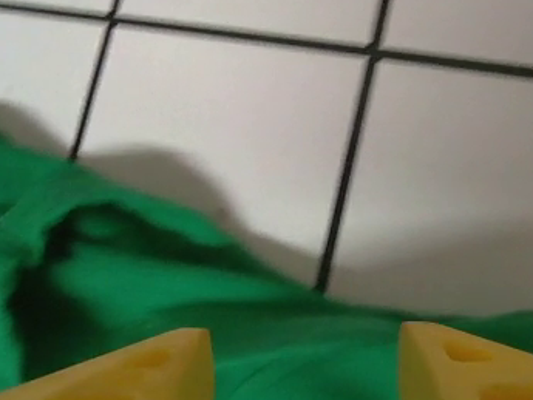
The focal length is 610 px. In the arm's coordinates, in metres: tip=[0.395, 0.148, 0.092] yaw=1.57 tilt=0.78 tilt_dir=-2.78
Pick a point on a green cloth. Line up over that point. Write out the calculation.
Green cloth: at (17, 288)
Spot straight below the gripper: (390, 332)
Gap right in the image ≈ -0.110 m
Gap up in the image ≈ 0.013 m
Image right, in the arm's axes = (cos(yaw), sin(yaw)) = (cos(1.57), sin(1.57)) = (0.001, 1.000)
Image up, in the arm's axes = (-sin(yaw), cos(yaw)) = (-1.000, 0.001)
Move = gap right × image right + gap up × image up = -0.110 × (0.001, 1.000) + 0.013 × (-1.000, 0.001) = (-0.013, -0.110) m
New position = tip + move = (0.395, 0.148) + (-0.013, -0.110) = (0.382, 0.038) m
Distance to move = √((-0.013)² + (-0.110)²) = 0.111 m
Lined up before the move (within 0.02 m)? 0.111 ≥ 0.02, so no
